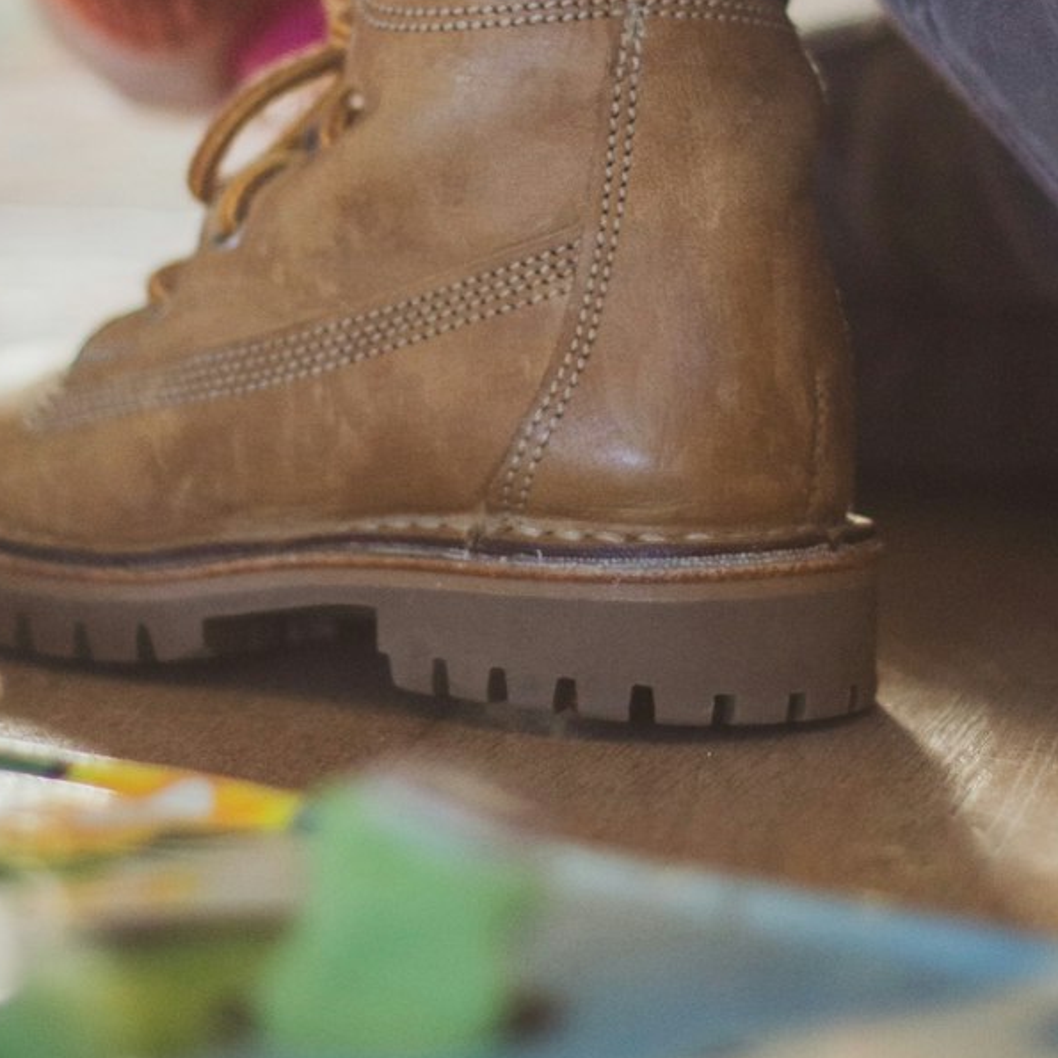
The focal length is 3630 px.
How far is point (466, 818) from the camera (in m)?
0.55
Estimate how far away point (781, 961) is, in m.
0.54
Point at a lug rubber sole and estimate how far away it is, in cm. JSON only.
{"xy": [434, 612], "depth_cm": 76.3}
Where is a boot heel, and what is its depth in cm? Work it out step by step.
Pixel: (642, 637)
Edges: (376, 642), (872, 637)
Apparent size = sqrt((872 - 376)^2 + (642 - 637)^2) = 496 px
Real size ≈ 10.2 cm
Depth = focal length * real size / apparent size = 3630 * 10.2 / 496 = 74.6 cm
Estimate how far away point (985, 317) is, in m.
0.99
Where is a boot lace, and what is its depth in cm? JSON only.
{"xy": [278, 77], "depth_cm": 81.6}
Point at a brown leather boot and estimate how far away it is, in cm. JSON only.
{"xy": [470, 319], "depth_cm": 76.1}
